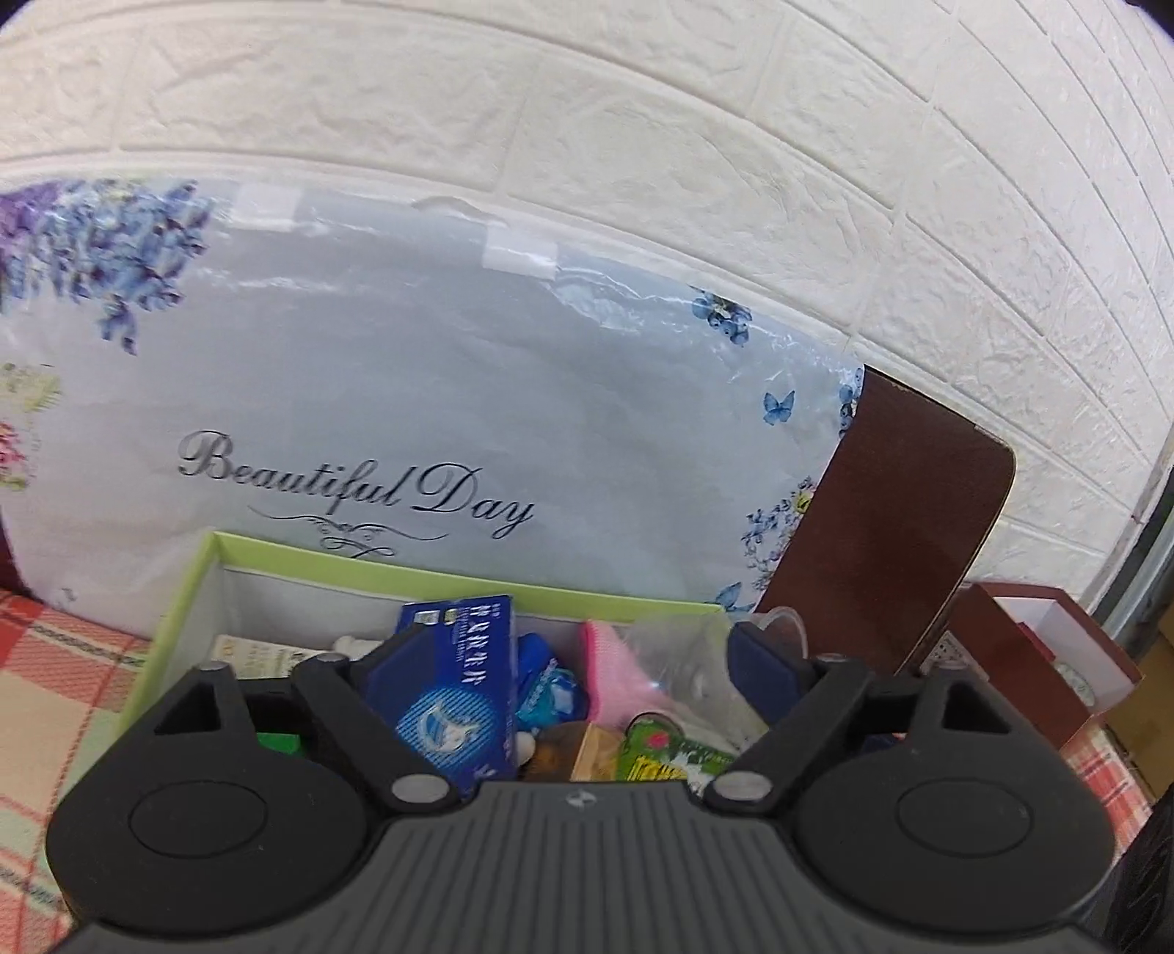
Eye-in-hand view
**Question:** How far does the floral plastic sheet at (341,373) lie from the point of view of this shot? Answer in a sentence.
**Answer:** Along the camera's viewing axis, the floral plastic sheet at (341,373) is 8.1 inches out.

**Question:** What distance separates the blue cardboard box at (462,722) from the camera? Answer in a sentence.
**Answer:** The blue cardboard box at (462,722) is at a depth of 7.5 inches.

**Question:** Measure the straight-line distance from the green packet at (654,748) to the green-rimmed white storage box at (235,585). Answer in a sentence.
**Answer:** The segment joining the green packet at (654,748) and the green-rimmed white storage box at (235,585) has a length of 8.6 inches.

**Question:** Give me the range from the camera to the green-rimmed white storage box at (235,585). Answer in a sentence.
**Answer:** From where the picture was taken, the green-rimmed white storage box at (235,585) is about 9.3 inches away.

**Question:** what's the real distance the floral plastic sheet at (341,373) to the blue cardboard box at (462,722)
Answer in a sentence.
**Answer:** The floral plastic sheet at (341,373) and the blue cardboard box at (462,722) sit about 5.8 inches from each other.

